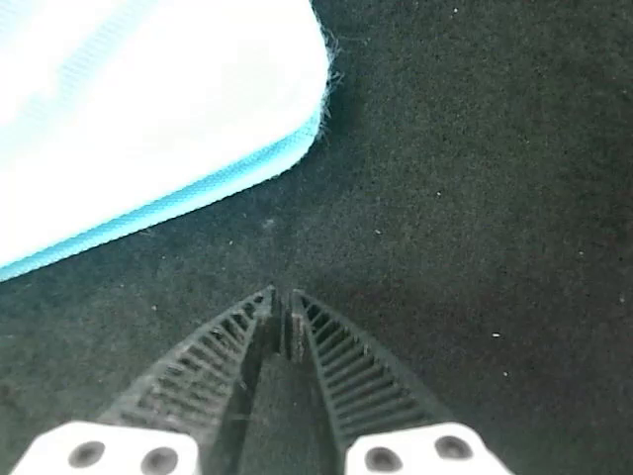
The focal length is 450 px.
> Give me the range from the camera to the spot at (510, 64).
Its depth is about 0.16 meters.
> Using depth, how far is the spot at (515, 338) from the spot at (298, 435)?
Roughly 0.09 meters in a straight line.
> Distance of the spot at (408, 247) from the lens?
The camera is 0.16 meters from the spot at (408, 247).
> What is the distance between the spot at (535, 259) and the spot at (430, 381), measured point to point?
My estimate is 0.06 meters.
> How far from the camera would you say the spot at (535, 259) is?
It's about 0.16 meters away.
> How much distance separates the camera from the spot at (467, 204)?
That's 0.16 meters.
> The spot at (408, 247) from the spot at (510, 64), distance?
Roughly 0.08 meters.
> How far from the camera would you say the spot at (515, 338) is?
It's about 0.16 meters away.
